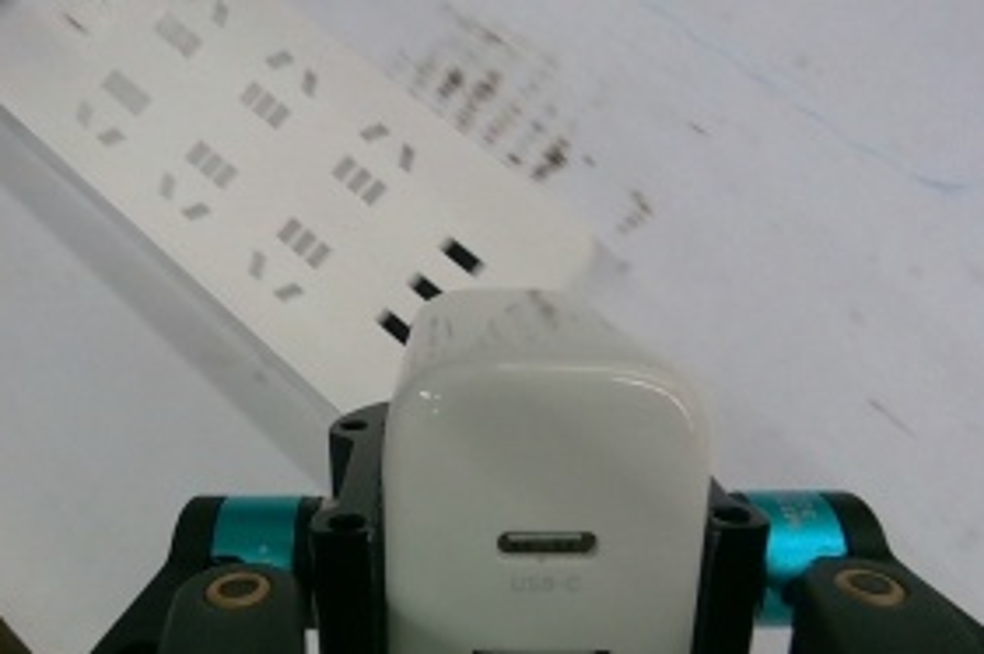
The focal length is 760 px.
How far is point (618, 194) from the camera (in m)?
0.246
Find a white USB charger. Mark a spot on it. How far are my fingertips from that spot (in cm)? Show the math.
Where the fingertips would meet: pixel (486, 463), depth ≈ 11.2 cm
White USB charger: pixel (544, 578), depth ≈ 7.6 cm
Ahead = object depth - fingertip depth = 7.6 - 11.2 = -3.6 cm
Right of the fingertips ≈ 0.3 cm
Down from the fingertips ≈ 0.9 cm
Total distance = √(ahead² + right² + down²) = √((-3.6)² + 0.3² + 0.9²) = 3.7 cm
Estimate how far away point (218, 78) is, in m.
0.243
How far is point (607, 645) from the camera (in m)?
0.077
